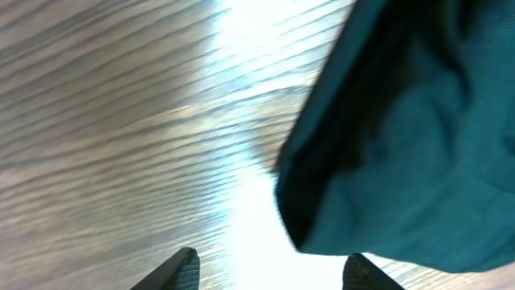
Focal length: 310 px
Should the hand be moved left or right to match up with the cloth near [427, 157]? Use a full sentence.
The side of the gripper that the cloth is on is the right.
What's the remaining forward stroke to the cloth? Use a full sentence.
The forward offset of the cloth from the gripper's fingertips along the gripper's pointing direction is 11.0cm.
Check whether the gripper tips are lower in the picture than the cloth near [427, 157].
Yes.
